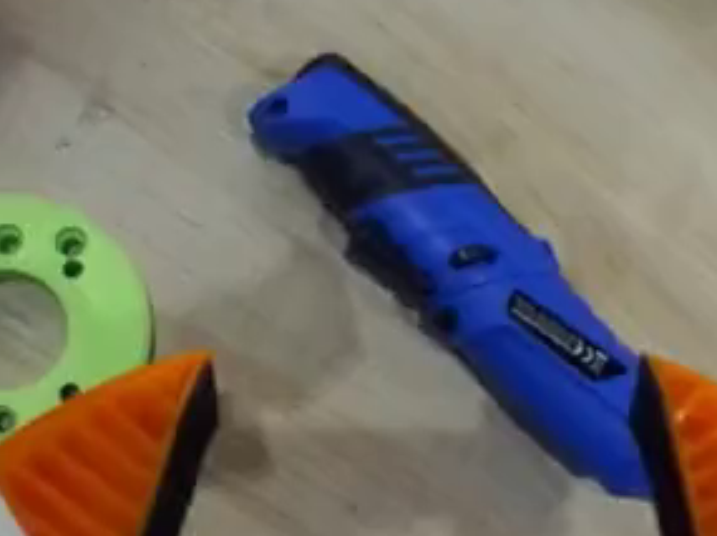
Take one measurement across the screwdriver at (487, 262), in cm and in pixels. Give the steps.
True span ≈ 5.0 cm
Edges: (423, 328), (524, 226)
Span in pixels = √((524 − 423)² + (328 − 226)²) = 144 px
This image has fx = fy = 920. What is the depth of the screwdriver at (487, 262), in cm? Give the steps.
Distance from the camera = focal length × true span / span in pixels = 920 × 5.0 / 144 = 31.9 cm
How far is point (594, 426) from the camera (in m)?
0.314
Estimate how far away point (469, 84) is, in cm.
36.7
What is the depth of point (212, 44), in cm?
33.5
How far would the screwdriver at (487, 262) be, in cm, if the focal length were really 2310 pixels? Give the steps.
Distance from the camera = focal length × true span / span in pixels = 2310 × 5.0 / 144 = 80.2 cm
